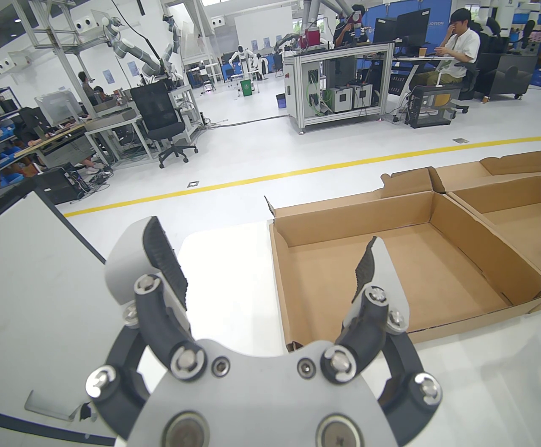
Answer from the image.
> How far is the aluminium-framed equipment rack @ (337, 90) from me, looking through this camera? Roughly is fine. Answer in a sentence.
I'd estimate 2.6 m.
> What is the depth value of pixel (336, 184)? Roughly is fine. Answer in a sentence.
I'd estimate 1.8 m.
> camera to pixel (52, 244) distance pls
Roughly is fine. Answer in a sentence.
Pixel (52, 244) sits about 0.4 m away.
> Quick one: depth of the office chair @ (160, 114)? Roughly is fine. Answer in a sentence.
It's about 2.7 m away.
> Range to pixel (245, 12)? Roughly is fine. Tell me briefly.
About 4.7 m.
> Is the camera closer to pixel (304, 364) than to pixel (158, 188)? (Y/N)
Y
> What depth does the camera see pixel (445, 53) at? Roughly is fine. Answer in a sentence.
The camera is 2.1 m from pixel (445, 53).
